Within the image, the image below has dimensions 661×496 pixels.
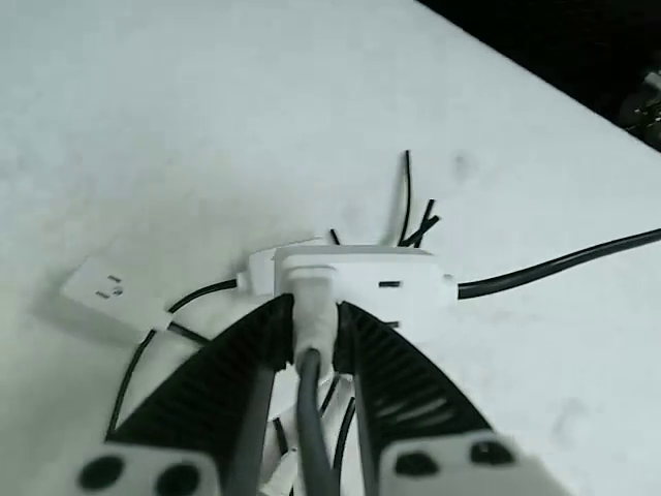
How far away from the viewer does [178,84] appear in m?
0.346

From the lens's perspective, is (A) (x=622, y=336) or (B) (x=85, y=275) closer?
(B) (x=85, y=275)

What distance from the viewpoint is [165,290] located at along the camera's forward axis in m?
0.279

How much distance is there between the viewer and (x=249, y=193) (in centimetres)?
31.4

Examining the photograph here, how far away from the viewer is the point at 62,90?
333mm

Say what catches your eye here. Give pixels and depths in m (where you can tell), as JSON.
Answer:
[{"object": "white outlet", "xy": [398, 280]}, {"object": "separate white socket", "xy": [103, 295], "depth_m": 0.264}, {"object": "white counter", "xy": [155, 123], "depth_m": 0.330}, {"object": "white plug", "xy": [310, 284]}]

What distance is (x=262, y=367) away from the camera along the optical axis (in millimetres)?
105

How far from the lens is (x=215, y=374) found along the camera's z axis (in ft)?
0.324

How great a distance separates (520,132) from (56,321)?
1.139 feet

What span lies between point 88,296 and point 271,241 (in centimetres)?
10.9

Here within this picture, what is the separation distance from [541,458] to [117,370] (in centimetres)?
24.4

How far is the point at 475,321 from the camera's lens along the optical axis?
299 millimetres

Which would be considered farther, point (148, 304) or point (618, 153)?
point (618, 153)

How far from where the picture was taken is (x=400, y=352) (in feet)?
0.353

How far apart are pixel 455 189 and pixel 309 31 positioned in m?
0.179

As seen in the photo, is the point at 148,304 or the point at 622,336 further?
the point at 622,336

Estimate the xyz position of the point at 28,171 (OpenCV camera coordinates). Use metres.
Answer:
(-0.190, -0.045, 0.301)

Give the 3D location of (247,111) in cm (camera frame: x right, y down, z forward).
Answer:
(-5.6, -9.5, 34.3)
